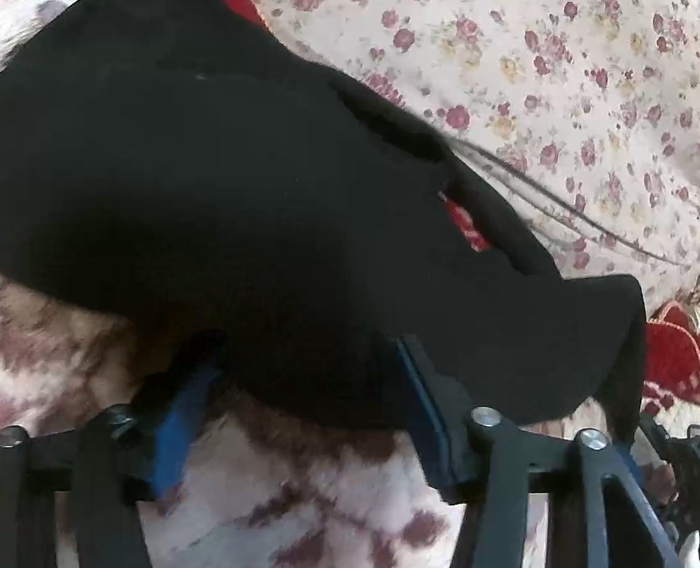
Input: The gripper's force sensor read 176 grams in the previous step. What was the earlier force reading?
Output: 176 grams
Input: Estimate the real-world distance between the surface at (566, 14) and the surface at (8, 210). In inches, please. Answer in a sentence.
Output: I get 20.2 inches.
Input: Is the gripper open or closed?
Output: Open
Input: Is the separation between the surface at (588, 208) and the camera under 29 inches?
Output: yes
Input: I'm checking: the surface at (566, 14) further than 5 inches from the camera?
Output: yes
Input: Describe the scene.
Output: A large piece of black cloth lies across the view, in front of a gripper with blue pads. Around it are a pale floral fabric, a white fabric with dark reddish blotches, and some bright red material.
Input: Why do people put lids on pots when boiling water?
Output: A lid traps heat, so the water boils faster.
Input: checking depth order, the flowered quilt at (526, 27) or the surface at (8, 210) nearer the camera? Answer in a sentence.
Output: The surface at (8, 210) is nearer.
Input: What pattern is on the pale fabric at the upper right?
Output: Small pink and yellow flowers
